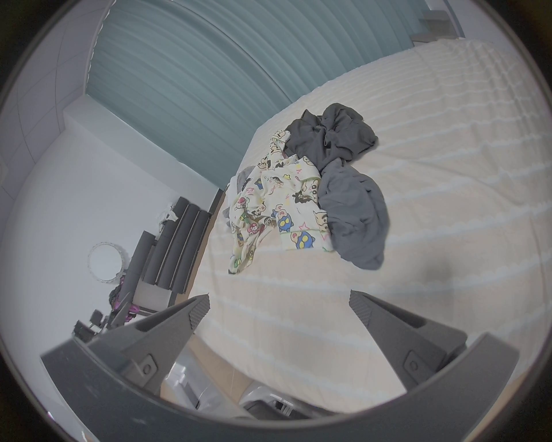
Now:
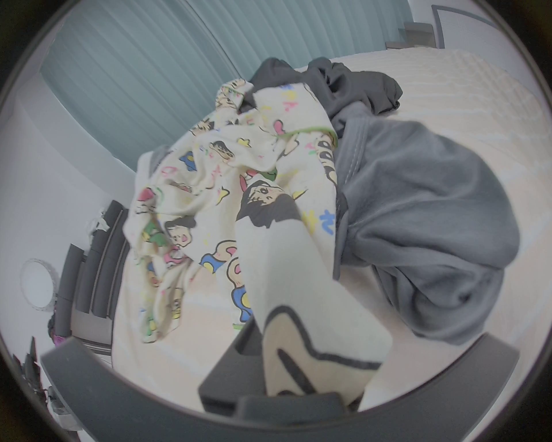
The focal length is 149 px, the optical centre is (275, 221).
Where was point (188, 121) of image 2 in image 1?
[241, 131]
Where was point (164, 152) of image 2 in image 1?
[244, 178]
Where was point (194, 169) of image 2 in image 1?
[262, 188]
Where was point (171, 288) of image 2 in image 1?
[250, 244]
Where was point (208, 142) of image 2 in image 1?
[269, 175]
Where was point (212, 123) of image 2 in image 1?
[269, 161]
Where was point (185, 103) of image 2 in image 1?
[238, 117]
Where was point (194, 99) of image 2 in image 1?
[245, 113]
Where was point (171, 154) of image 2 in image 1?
[250, 181]
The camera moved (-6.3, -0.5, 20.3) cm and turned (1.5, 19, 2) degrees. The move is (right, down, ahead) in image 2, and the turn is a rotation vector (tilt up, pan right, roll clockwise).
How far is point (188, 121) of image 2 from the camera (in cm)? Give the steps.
In image 1: (241, 131)
Lens distortion: too large to triangulate
Depth ≈ 113.0 cm
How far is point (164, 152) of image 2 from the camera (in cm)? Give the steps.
In image 1: (244, 178)
Lens distortion: too large to triangulate
Depth ≈ 20.4 cm
